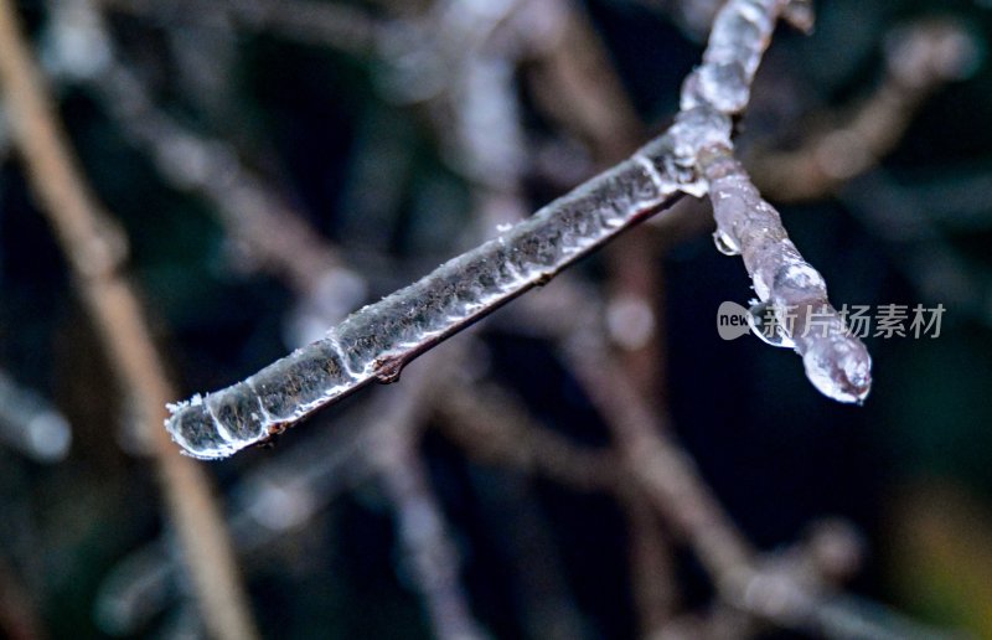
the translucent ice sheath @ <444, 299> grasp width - 0.9cm
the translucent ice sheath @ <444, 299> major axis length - 9.0cm
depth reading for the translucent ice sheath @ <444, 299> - 22.2cm
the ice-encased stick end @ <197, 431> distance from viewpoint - 22.4cm
